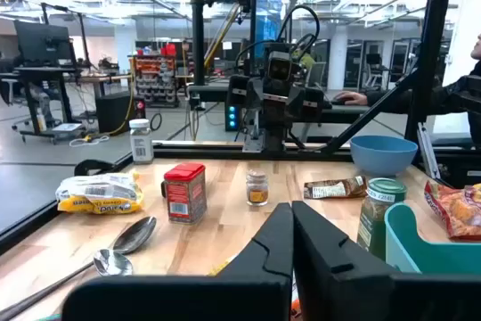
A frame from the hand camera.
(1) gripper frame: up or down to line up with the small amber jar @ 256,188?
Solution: Down.
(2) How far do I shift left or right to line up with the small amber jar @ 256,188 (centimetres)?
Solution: Left by 2.3 centimetres.
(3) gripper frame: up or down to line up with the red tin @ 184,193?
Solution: Down.
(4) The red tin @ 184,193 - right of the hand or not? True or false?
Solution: False.
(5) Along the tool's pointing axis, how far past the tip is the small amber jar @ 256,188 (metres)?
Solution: Approximately 0.371 metres.
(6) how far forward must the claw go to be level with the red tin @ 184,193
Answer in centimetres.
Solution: Approximately 30.4 centimetres.
